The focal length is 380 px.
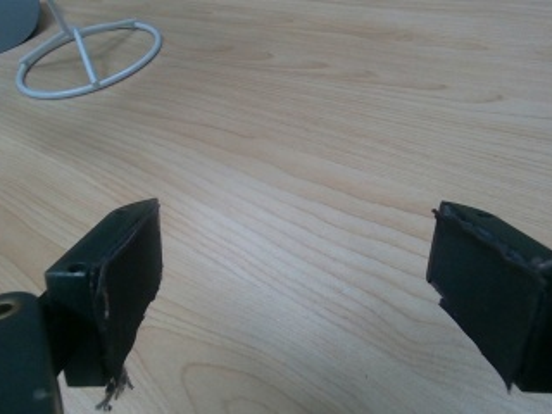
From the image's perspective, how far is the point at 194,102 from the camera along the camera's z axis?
27.1 centimetres

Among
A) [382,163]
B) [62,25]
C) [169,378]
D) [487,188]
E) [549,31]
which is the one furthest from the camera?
[62,25]

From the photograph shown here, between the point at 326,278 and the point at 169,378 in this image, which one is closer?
the point at 169,378

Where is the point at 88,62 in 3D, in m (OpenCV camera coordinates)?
(-0.159, -0.123, 0.310)

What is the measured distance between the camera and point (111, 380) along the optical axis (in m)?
0.069

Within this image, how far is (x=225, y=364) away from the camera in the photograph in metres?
0.143

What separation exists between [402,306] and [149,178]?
0.154 meters

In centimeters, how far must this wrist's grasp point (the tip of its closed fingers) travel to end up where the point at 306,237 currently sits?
6.8

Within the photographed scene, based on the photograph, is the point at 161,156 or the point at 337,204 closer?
the point at 337,204

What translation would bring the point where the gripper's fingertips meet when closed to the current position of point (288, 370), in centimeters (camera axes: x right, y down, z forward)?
(0.1, 5.4, 2.6)

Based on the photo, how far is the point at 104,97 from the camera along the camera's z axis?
0.962 feet

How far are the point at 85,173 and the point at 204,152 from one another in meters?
0.077

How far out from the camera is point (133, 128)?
0.258 meters

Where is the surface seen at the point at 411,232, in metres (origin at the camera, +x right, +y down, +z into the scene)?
(0.062, 0.011, 0.174)

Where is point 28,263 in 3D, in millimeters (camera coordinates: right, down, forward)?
(-128, 29, 187)

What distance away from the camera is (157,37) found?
1.143 feet

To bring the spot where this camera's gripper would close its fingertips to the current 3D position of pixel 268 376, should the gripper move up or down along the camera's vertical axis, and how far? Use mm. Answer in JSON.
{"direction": "down", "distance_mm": 56}

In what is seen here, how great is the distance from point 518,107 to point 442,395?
6.92 inches

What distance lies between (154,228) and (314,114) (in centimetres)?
17.3

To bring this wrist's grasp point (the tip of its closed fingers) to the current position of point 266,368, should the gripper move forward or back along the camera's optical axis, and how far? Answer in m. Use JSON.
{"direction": "forward", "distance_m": 0.028}

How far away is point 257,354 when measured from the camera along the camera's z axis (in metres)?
0.144

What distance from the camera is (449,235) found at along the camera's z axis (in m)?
0.090

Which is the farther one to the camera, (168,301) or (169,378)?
(168,301)

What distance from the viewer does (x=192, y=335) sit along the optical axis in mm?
152

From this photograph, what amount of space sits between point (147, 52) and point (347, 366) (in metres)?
0.316

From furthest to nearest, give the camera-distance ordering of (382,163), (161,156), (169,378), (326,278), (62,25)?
(62,25)
(161,156)
(382,163)
(326,278)
(169,378)

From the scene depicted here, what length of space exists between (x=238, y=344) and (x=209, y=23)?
327mm
